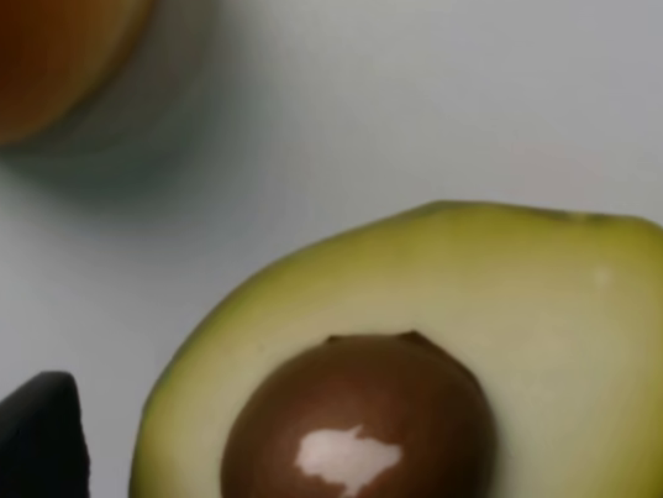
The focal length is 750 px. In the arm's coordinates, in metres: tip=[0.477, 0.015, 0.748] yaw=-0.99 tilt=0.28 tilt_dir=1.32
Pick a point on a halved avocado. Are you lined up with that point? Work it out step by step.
Halved avocado: at (431, 350)
Going straight down, the gripper lands at: (350, 390)
Gap right in the image ≈ 0.012 m
Gap up in the image ≈ 0.013 m
Image right, in the arm's axes = (cos(yaw), sin(yaw)) = (cos(-0.99), sin(-0.99)) = (0.549, -0.836)
Image up, in the arm's axes = (-sin(yaw), cos(yaw)) = (0.836, 0.549)
Move = gap right × image right + gap up × image up = 0.012 × (0.549, -0.836) + 0.013 × (0.836, 0.549) = (0.017, -0.003) m
Goal = tip + move = (0.477, 0.015) + (0.017, -0.003) = (0.494, 0.012) m
Length of the move = √(0.017² + (-0.003)²) = 0.017 m
Lined up (within 0.02 m)? 0.017 < 0.02, so yes
